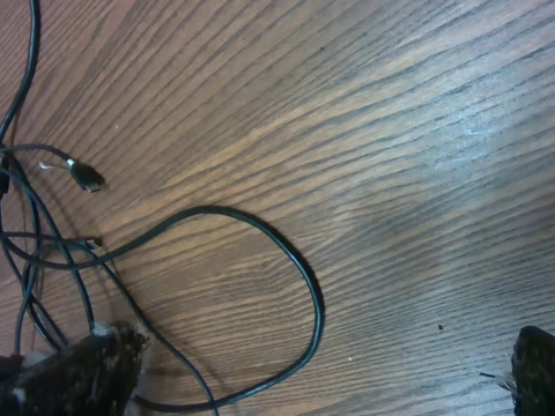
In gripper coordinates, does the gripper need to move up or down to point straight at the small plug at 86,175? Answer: Move down.
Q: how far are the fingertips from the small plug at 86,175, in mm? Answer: That's about 265mm.
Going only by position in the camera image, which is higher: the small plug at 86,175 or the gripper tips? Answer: In the camera image, the small plug at 86,175 appears higher than the gripper tips.
